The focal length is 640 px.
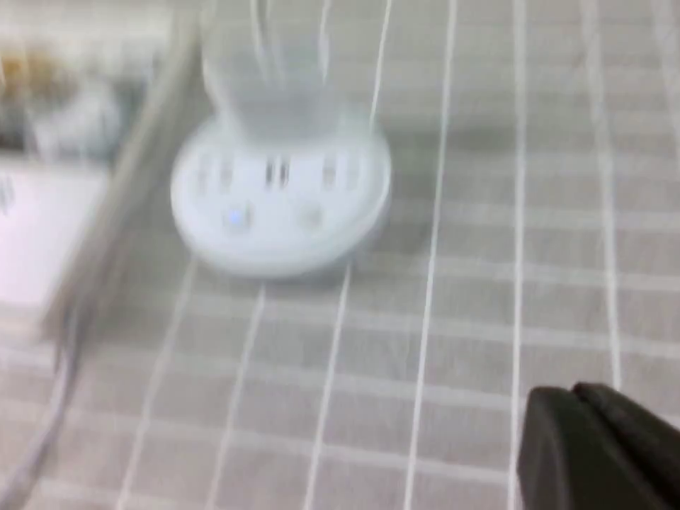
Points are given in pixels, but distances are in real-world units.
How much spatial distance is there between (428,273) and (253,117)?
137mm

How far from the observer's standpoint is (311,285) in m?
0.38

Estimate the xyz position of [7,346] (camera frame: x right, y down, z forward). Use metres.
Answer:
(-0.197, 0.054, 0.376)

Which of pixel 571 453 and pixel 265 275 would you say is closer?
pixel 571 453

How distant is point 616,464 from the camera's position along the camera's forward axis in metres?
0.09

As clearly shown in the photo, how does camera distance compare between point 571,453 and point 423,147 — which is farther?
point 423,147

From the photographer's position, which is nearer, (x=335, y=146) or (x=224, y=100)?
(x=224, y=100)

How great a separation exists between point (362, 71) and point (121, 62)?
175mm

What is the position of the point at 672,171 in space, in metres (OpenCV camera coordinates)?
(0.204, -0.052, 0.402)

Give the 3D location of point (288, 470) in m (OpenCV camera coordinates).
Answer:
(-0.026, 0.111, 0.327)

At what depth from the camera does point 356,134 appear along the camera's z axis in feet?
1.35

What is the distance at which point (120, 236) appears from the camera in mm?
416

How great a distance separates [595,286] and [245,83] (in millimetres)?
228

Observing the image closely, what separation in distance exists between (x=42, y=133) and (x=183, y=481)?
25.2 centimetres

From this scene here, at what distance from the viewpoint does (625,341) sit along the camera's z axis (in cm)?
34.6

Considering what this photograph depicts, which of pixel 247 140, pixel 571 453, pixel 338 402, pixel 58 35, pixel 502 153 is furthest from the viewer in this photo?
pixel 58 35

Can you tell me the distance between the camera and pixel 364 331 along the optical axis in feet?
1.19

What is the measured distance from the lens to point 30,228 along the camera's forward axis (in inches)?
15.10

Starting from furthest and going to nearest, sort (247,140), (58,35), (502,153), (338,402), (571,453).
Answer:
(58,35), (502,153), (247,140), (338,402), (571,453)

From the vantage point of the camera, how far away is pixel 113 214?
40.9 cm

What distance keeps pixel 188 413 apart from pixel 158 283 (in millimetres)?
88

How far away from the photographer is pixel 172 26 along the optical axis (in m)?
0.52

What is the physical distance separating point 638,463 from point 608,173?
0.34 meters
